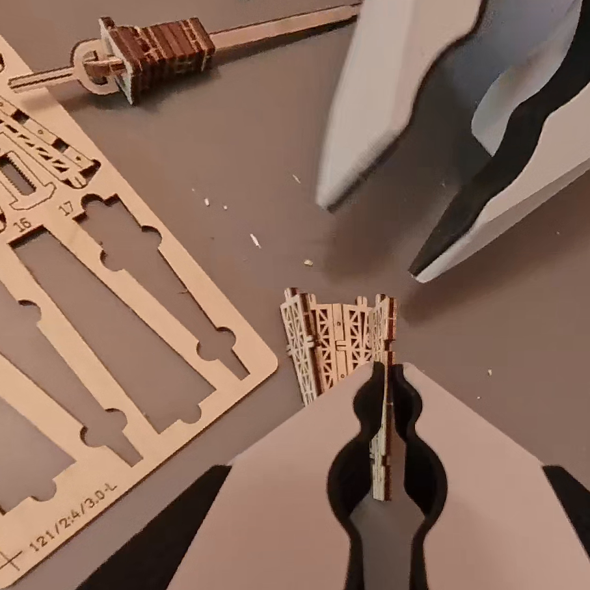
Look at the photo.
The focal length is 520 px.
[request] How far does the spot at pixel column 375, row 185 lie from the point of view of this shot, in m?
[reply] 0.190 m.
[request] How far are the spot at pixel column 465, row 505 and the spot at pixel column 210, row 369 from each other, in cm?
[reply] 9.3 cm.
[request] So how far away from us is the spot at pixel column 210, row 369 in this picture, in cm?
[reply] 15.5 cm.
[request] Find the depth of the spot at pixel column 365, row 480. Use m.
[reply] 0.104 m.
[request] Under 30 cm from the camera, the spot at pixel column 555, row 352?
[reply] Yes.
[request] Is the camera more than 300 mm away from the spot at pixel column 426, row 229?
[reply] No.
